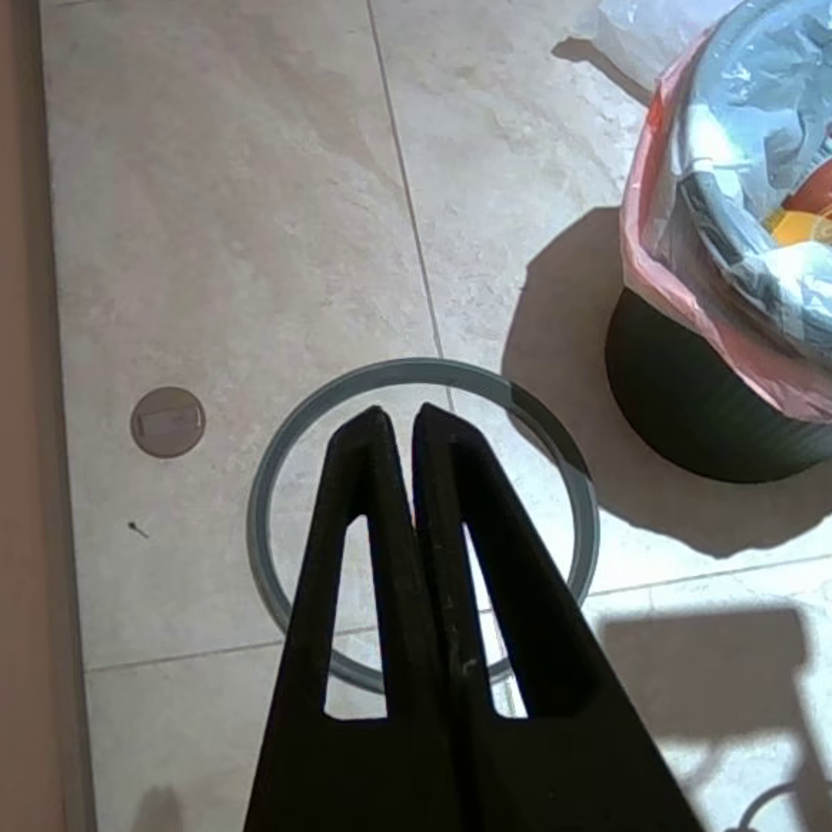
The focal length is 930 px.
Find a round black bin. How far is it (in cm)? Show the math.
Location: (698, 415)
Edges: (604, 349), (807, 467)
Span in the image = sqrt((807 - 604)^2 + (467 - 349)^2) = 235 px
Physical span: about 16.6 cm
Depth = focal length * physical span / span in the image = 930 * 16.6 / 235 = 65.7 cm
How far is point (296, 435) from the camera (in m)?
0.714
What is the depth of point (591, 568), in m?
0.677
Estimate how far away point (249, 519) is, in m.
0.695
